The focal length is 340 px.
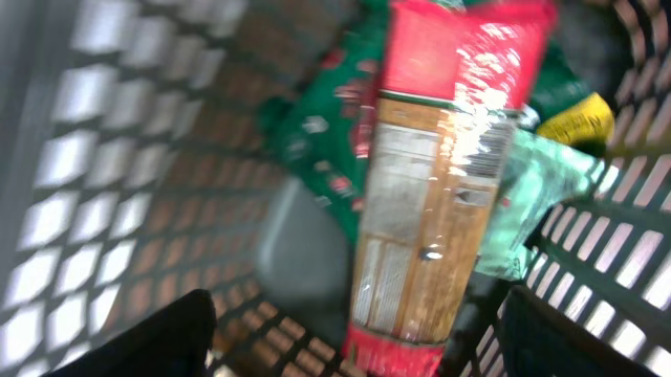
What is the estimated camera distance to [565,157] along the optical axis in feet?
0.760

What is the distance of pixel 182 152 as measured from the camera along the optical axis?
9.73 inches

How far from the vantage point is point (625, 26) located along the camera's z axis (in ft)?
0.800

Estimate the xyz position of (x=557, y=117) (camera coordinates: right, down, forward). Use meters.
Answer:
(0.157, -0.051, 0.242)

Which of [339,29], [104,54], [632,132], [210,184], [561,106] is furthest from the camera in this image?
[339,29]

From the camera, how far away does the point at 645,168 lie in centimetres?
17.8

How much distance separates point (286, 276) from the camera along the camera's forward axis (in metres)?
0.365

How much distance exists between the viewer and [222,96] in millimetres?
257

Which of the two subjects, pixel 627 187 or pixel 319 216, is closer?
pixel 627 187

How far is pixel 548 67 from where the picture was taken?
0.232 metres

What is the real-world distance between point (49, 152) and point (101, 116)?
31 millimetres

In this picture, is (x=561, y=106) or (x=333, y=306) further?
(x=333, y=306)

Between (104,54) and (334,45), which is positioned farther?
(334,45)

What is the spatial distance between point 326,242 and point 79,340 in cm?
20.9

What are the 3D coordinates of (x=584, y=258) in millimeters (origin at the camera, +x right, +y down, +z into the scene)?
(138, 39, 189)

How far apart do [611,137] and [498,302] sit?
15.3cm

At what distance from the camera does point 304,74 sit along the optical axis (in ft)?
1.037

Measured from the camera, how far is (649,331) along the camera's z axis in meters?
0.124

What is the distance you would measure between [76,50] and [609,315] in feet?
0.926

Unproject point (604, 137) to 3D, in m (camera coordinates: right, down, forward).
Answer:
(0.189, -0.036, 0.239)

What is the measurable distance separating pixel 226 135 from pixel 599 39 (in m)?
0.307

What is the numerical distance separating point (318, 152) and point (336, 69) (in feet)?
0.210

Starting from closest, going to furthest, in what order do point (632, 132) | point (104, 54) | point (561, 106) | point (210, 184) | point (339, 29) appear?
point (104, 54)
point (632, 132)
point (561, 106)
point (210, 184)
point (339, 29)
